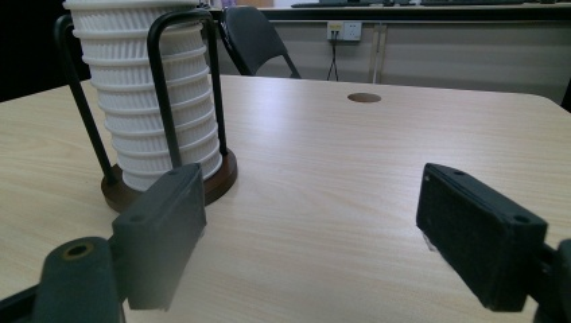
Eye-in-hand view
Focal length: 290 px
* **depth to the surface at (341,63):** 159.2 cm
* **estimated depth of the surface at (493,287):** 6.8 cm
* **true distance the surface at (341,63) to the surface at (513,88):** 83.8 cm
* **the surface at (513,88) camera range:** 139.9 cm
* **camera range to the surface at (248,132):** 33.5 cm
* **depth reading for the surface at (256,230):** 19.3 cm
